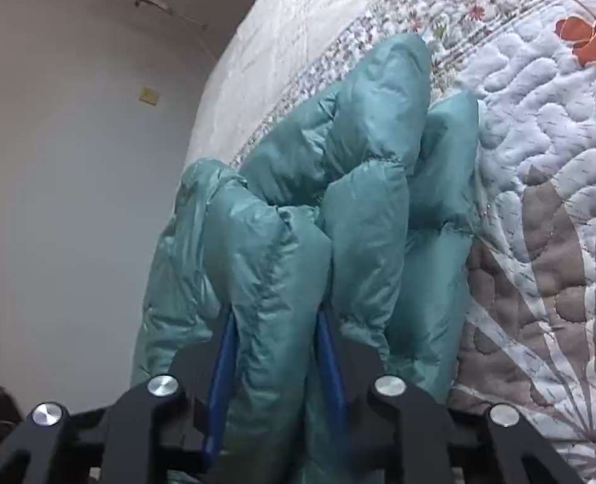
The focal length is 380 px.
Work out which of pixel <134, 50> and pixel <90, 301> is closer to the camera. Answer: pixel <90, 301>
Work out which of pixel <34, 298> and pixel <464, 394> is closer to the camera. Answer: pixel <464, 394>
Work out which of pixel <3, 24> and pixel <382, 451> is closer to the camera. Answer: pixel <382, 451>
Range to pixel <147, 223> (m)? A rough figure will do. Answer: 1.4 m
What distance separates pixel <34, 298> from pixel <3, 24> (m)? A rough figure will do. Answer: 1.4 m
